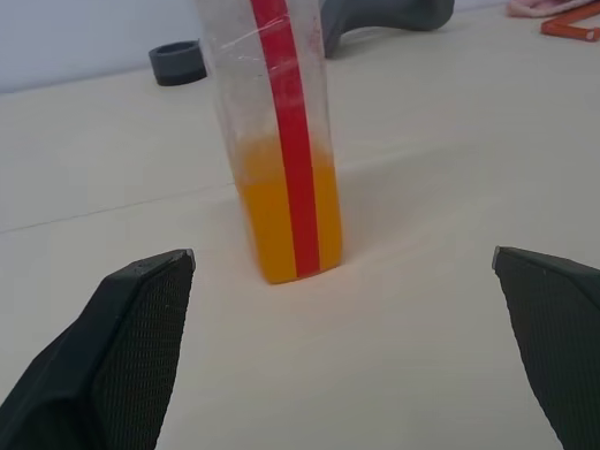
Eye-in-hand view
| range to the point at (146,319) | 7.5 cm |
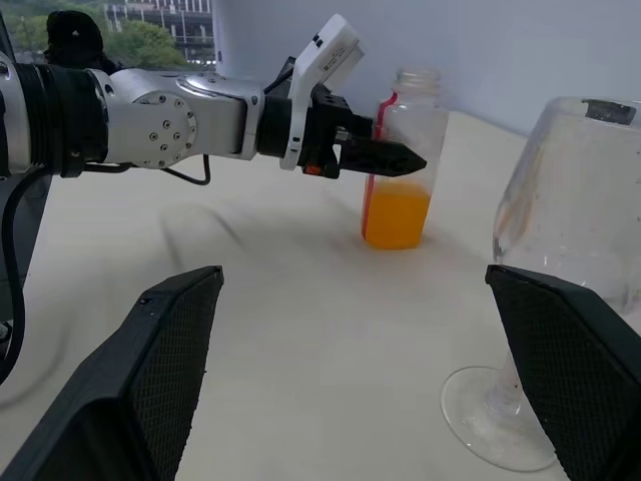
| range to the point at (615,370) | 6.1 cm |
